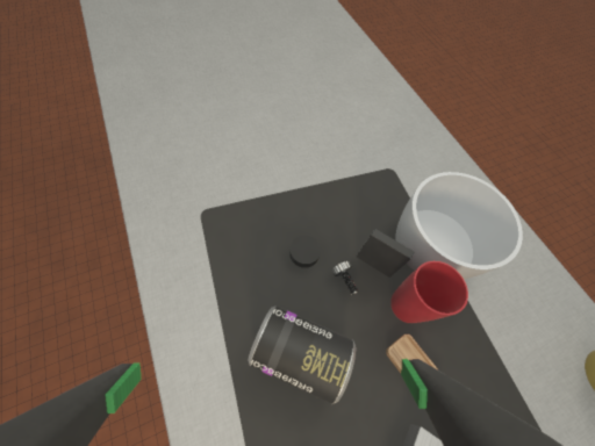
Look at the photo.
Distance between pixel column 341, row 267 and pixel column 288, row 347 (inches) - 6 inches
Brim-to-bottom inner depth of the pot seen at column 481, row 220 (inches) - 3 inches
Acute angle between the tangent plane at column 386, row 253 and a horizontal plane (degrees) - 90°
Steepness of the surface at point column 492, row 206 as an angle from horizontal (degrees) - 87°
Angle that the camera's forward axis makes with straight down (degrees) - 28°
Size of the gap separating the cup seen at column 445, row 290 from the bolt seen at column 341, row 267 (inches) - 2 inches
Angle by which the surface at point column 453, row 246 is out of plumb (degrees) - 90°
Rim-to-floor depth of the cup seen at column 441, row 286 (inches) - 4 inches
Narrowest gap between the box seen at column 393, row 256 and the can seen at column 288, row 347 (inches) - 5 inches
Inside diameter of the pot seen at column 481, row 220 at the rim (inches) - 5 inches
